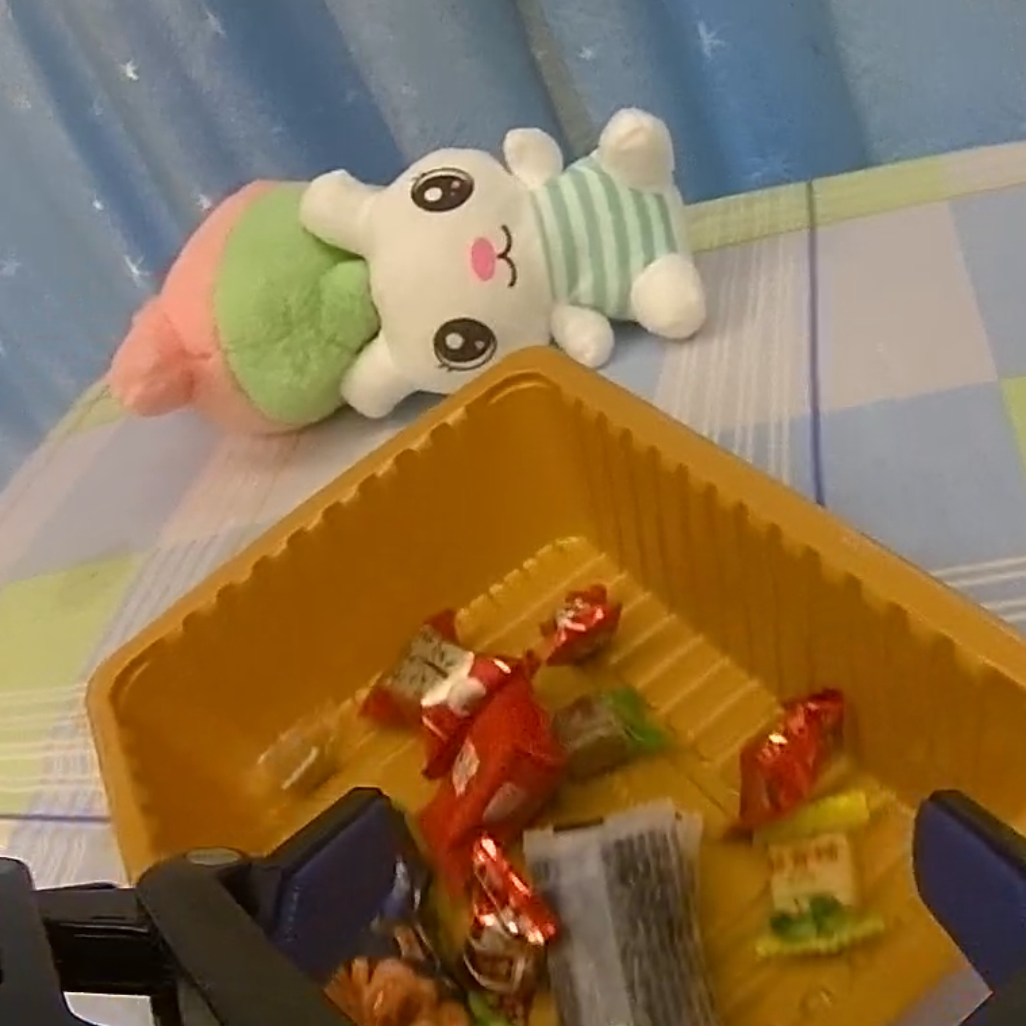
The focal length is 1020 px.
Q1. Jaw opening for the small red candy at 794,759?
A1. 2.3 cm

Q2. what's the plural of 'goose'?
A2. geese

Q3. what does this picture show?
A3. a gripper reaching over a golden plastic tray of wrapped candies, with a plush toy lying behind it on a checked cloth.

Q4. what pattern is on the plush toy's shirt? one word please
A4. stripes

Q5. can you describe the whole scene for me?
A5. a deep golden-yellow tray holding small wrapped sweets and packets sits on a plaid cloth, with dark gripper jaws coming in from the bottom. behind it, a white plush toy with a green and pink part lies on its side. blue curtains with little stars hang in the background.

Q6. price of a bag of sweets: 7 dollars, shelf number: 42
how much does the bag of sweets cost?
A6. 7 dollars

